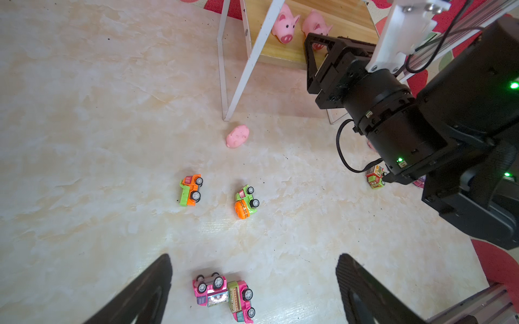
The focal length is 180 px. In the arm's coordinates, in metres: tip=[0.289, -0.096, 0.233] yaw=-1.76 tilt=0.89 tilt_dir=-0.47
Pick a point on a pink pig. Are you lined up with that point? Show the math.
Pink pig: at (285, 23)
Spot straight below the gripper: (208, 244)
Gap right in the picture ≈ 0.056 m
Gap up in the picture ≈ 0.251 m
Picture right, in the arm's axes = (cos(yaw), sin(yaw)) = (cos(-1.76), sin(-1.76)) = (-0.188, -0.982)
Picture up, in the arm's axes = (-sin(yaw), cos(yaw)) = (0.982, -0.188)
Move = gap right * picture right + gap up * picture up = 0.056 * (-0.188, -0.982) + 0.251 * (0.982, -0.188) = (0.236, -0.102) m
Target = tip + move = (0.289, -0.096) + (0.236, -0.102) = (0.525, -0.198) m
Length of the move = sqrt(0.236^2 + (-0.102)^2) = 0.257 m
Lined up (within 0.02 m)? 0.257 >= 0.02, so no
